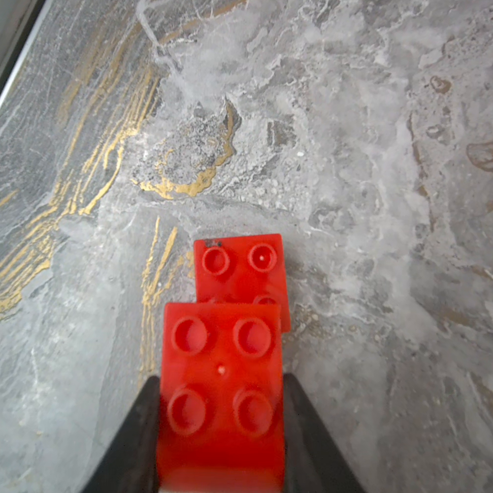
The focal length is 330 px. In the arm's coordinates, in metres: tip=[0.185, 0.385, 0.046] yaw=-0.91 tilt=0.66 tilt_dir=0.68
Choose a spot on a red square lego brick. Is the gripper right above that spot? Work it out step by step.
Red square lego brick: at (218, 349)
Spot straight below the gripper: (226, 395)
Gap right in the image: about -0.002 m
Gap up in the image: about 0.014 m
Image right, in the arm's axes = (cos(yaw), sin(yaw)) = (cos(-0.91), sin(-0.91)) = (0.614, -0.790)
Image up, in the arm's axes = (-sin(yaw), cos(yaw)) = (0.790, 0.614)
Move = gap right * image right + gap up * image up = -0.002 * (0.614, -0.790) + 0.014 * (0.790, 0.614) = (0.010, 0.010) m
New position = tip + move = (0.185, 0.385) + (0.010, 0.010) = (0.195, 0.395) m
Length of the move = sqrt(0.010^2 + 0.010^2) = 0.014 m
Lined up (within 0.02 m)? 0.014 < 0.02, so yes
